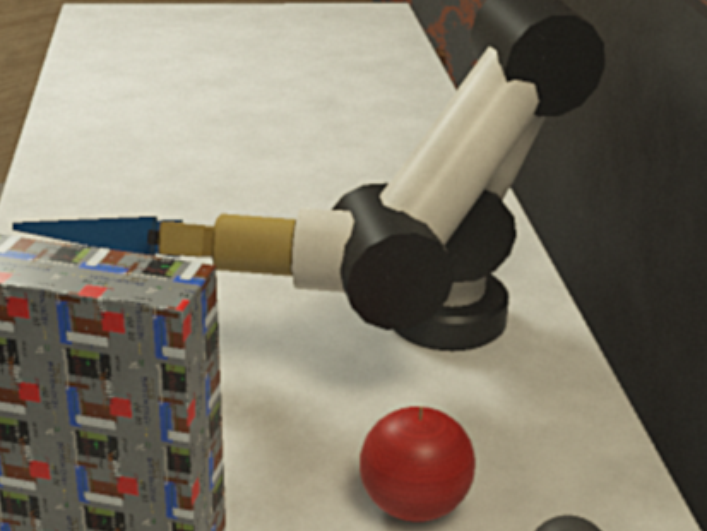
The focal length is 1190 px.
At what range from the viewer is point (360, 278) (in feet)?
2.893

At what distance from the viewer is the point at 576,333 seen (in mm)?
1069

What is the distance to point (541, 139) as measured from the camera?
6.273ft

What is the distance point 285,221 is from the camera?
924mm

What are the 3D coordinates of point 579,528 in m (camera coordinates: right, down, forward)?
(0.144, 0.167, 0.748)

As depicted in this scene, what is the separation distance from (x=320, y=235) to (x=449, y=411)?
0.596 ft

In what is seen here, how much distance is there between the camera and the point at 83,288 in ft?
2.250

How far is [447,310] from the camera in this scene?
1029 millimetres

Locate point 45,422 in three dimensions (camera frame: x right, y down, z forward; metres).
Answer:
(-0.189, 0.096, 0.729)

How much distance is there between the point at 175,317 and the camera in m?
0.669

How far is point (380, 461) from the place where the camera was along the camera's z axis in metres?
0.803

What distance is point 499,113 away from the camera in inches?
36.52

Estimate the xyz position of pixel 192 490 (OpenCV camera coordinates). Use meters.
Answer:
(-0.099, 0.139, 0.729)
